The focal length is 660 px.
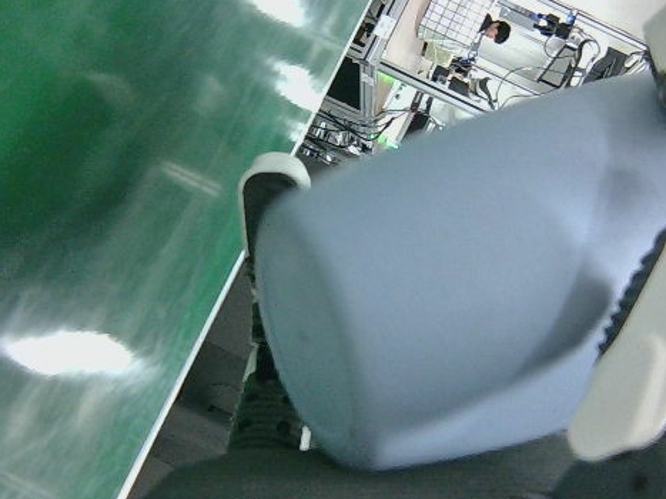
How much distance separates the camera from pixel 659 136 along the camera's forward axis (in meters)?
0.11

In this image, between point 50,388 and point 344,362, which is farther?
point 50,388

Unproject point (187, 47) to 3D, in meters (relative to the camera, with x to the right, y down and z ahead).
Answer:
(-0.039, -0.054, 0.183)

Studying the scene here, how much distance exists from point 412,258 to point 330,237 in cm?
1.4

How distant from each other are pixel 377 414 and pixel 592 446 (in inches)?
1.31

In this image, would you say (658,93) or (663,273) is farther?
(658,93)

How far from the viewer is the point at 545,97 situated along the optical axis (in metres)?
0.12

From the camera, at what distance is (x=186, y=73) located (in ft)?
0.62

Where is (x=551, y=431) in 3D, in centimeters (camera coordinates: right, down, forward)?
(3.7, 3.1, 10.8)

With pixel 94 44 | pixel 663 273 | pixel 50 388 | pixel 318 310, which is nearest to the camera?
pixel 663 273

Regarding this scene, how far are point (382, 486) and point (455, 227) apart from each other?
0.131 ft

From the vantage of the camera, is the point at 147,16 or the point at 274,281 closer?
the point at 274,281

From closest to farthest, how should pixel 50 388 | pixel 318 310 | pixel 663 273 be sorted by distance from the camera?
pixel 663 273, pixel 318 310, pixel 50 388

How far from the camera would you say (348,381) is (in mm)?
101

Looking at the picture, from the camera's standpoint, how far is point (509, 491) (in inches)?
3.53

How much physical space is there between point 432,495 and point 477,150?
0.181 feet

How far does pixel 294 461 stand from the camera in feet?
0.32

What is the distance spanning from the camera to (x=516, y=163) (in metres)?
0.11

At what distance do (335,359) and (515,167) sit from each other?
0.04m

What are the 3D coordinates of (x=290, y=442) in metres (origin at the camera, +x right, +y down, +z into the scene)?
(-0.009, 0.041, 0.139)

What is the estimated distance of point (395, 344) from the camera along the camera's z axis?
0.10 m

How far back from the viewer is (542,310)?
10.0 centimetres

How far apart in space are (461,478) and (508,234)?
3.7cm
